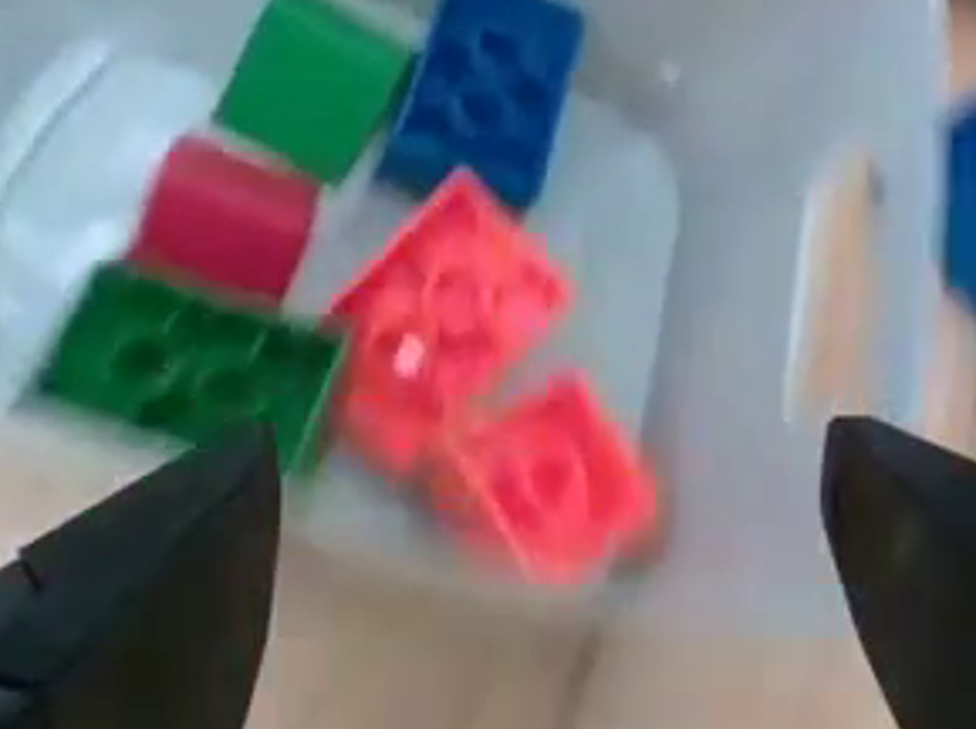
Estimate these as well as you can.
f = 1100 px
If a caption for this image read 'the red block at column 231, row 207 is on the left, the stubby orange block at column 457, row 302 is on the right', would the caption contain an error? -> No
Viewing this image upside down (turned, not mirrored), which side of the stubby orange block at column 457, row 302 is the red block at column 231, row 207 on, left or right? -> Right
